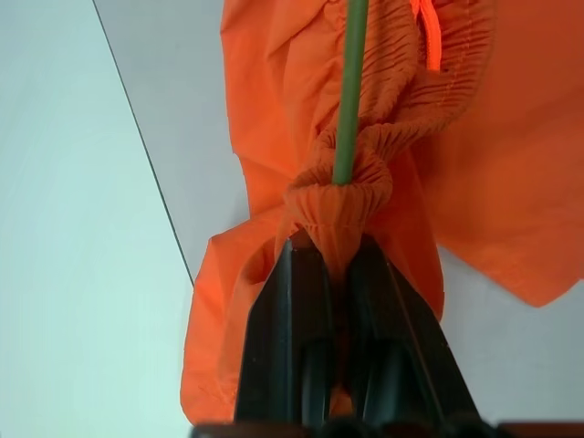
From the lens, the spot at pixel (x=565, y=28) is about 177 mm away.
Of the waistband at pixel (x=334, y=204) and the spot at pixel (x=236, y=25), the one sitting further away is the spot at pixel (x=236, y=25).
The distance between the lens and the spot at pixel (x=160, y=151) is 312 mm.
The spot at pixel (x=332, y=230) has a depth from the camera of 70 mm.
Along the camera's viewing axis, the spot at pixel (x=451, y=88) is 108 mm out.
The spot at pixel (x=548, y=283) is at a depth of 185 mm.
From the waistband at pixel (x=334, y=204) to the spot at pixel (x=236, y=25) it is 174 mm.
The z-distance from the camera to the spot at pixel (x=119, y=140) is 334 mm.
